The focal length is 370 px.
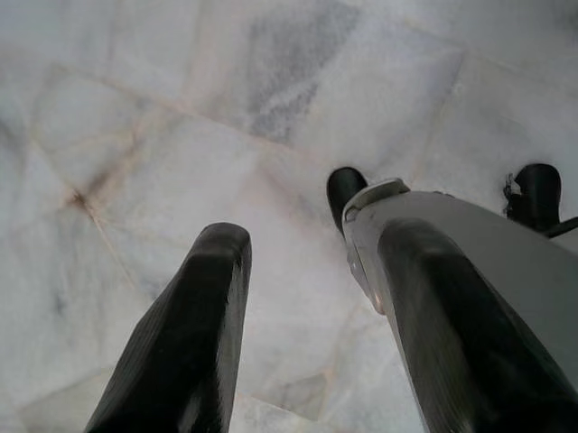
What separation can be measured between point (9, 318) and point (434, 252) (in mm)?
882

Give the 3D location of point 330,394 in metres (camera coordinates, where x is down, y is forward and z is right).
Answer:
(0.322, 0.657, 0.065)

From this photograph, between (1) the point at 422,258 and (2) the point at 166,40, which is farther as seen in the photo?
(2) the point at 166,40

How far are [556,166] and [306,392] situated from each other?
56.8cm

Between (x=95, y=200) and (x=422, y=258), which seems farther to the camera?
(x=95, y=200)

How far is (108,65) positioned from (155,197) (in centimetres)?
24.0

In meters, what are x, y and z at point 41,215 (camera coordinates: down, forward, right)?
(-0.003, 0.671, -0.472)

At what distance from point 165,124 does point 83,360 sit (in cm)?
48.2

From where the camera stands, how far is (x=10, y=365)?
0.72 meters

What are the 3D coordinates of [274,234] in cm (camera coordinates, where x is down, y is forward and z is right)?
(3.2, 63.2, -3.6)

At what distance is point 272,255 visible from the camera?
0.64m

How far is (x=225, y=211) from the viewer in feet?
2.08

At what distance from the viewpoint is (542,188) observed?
0.56 metres

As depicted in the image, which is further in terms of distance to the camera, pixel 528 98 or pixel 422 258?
pixel 528 98

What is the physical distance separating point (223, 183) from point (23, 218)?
15.59 inches

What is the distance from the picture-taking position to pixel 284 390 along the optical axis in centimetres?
66.4

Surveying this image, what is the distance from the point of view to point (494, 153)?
58.0cm

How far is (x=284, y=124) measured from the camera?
606 millimetres

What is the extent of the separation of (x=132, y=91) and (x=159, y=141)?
0.10 metres

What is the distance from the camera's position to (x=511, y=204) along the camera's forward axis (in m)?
0.58

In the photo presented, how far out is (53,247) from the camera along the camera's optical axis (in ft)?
2.22
